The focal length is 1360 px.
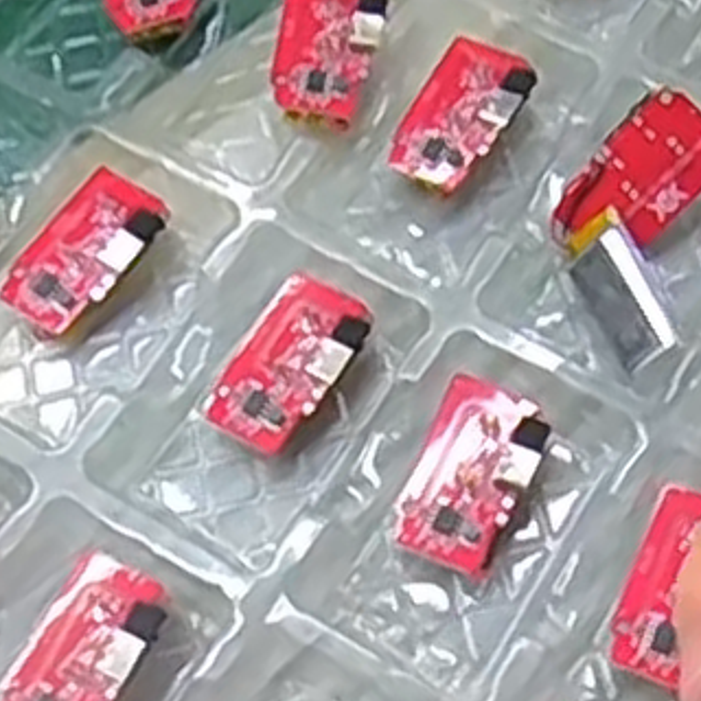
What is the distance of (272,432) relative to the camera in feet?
0.862

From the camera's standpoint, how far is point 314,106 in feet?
0.954

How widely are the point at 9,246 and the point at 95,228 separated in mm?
23

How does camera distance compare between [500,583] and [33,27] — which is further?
[33,27]

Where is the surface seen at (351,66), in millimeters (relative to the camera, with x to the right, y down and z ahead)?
(0, -61, 294)

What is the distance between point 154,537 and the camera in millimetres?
247

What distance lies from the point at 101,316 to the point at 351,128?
6.5cm

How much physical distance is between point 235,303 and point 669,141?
9.5 cm

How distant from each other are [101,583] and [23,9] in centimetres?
14.0

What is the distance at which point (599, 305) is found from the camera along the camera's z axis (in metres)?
0.269

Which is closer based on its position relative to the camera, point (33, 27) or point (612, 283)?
point (612, 283)

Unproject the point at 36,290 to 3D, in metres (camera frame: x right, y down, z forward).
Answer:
(-0.063, -0.012, 0.281)

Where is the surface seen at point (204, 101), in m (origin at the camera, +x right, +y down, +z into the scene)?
(-0.032, -0.055, 0.307)

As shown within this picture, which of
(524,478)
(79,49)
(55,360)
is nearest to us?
(524,478)

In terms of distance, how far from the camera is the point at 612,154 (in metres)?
0.275

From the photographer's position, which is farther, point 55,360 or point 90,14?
point 90,14

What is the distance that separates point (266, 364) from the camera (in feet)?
0.883

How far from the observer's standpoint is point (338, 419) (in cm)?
27.2

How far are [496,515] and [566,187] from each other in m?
0.071

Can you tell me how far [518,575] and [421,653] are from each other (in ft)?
0.078

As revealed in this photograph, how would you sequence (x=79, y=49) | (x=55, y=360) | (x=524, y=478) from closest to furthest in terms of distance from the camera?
(x=524, y=478), (x=55, y=360), (x=79, y=49)

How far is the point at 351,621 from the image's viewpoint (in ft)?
0.833

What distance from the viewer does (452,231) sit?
11.24 inches
